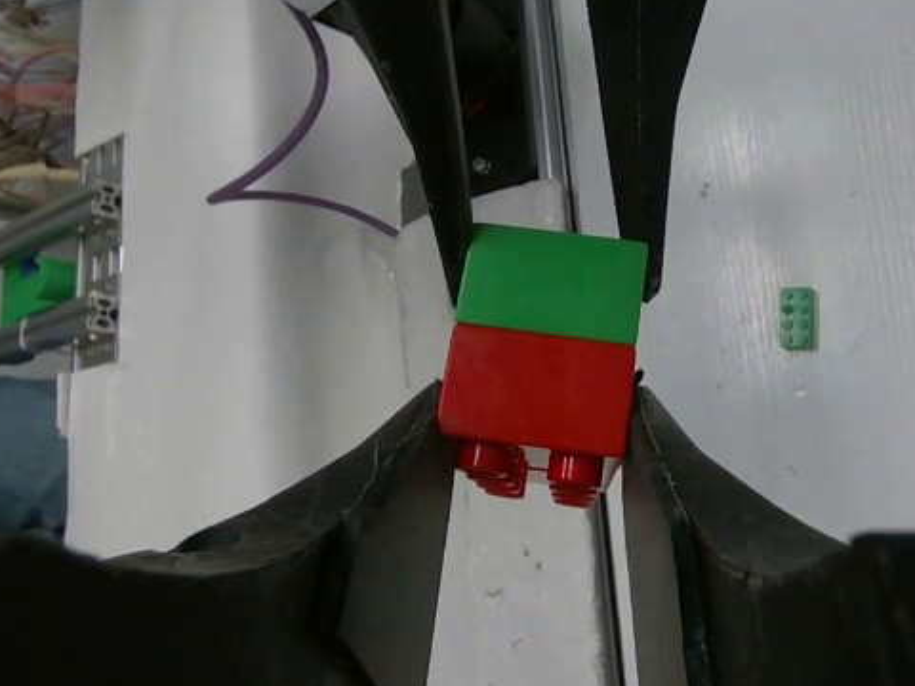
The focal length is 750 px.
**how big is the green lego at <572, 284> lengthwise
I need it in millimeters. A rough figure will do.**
32

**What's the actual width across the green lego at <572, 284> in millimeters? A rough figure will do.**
19

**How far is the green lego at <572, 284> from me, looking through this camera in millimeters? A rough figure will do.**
135

